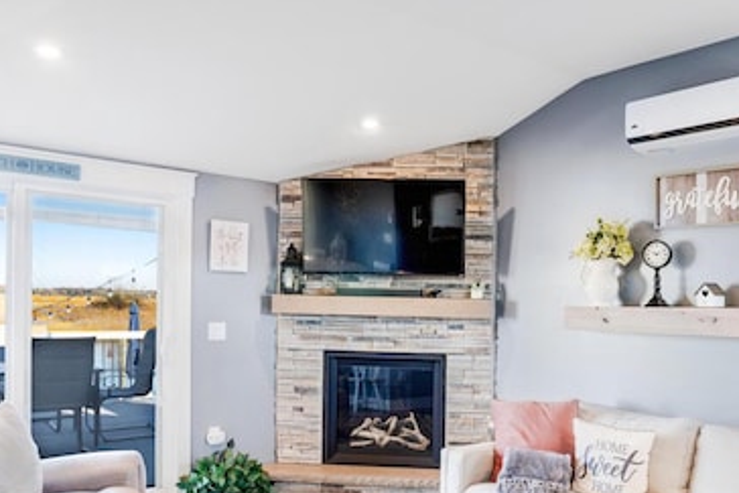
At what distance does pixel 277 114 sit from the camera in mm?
3990

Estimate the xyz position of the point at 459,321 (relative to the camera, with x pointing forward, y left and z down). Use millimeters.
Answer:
(4607, -620, 512)

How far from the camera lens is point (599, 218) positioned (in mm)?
3868

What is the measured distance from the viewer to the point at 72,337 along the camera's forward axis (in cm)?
439

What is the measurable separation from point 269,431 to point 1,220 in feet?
6.99

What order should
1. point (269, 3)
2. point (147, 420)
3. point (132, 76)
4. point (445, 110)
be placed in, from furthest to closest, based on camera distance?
point (147, 420)
point (445, 110)
point (132, 76)
point (269, 3)

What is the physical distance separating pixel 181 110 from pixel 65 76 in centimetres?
62

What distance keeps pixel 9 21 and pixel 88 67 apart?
44 cm

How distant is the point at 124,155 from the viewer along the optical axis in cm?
442

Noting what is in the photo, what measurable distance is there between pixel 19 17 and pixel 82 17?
0.73 feet

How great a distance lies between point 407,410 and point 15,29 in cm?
316

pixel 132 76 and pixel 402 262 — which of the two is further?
pixel 402 262

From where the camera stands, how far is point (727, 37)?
332 centimetres

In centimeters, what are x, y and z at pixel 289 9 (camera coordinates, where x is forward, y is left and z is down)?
(294, 31, -96)

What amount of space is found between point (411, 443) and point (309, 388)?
0.81 metres

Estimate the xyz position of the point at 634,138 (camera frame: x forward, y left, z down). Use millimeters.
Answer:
(3599, -1416, -572)

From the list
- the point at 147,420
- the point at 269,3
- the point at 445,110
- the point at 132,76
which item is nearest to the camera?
the point at 269,3

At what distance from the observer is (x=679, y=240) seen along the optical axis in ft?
11.6

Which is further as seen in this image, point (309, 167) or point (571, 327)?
point (309, 167)

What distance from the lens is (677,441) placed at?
307 cm

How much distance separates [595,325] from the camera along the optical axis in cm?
368

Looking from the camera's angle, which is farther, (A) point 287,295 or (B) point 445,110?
(A) point 287,295

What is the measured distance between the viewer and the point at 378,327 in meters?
4.76
